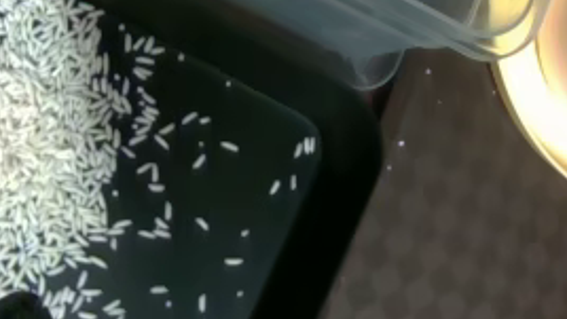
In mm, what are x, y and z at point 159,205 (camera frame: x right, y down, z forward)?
(-46, 17, 273)

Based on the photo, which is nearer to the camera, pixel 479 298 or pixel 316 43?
pixel 316 43

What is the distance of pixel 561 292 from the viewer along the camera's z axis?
12.88 inches

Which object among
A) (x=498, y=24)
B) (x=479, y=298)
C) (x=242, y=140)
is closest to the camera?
(x=498, y=24)

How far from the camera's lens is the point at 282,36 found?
0.28 m

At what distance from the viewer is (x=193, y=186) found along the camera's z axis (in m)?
0.28

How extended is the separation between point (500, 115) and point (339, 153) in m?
0.08

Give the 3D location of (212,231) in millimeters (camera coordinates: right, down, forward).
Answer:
(-27, 27, 279)

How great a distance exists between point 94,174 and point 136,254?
3.4cm

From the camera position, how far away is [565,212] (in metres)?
0.33

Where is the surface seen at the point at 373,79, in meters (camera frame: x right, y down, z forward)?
(0.039, -0.035, 0.291)

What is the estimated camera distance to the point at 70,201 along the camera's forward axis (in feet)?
0.87

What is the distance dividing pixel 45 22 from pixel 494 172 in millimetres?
202

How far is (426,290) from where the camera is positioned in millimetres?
305

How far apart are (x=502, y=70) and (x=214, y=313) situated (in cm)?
16.2

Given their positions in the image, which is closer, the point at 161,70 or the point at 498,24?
the point at 498,24

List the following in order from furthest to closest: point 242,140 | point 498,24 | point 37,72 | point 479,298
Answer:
point 479,298 → point 242,140 → point 37,72 → point 498,24

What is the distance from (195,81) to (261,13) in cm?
3.8

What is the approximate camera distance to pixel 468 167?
311mm

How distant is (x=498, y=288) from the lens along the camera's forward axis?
1.038 ft

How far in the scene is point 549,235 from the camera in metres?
0.33

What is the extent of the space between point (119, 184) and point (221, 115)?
47mm
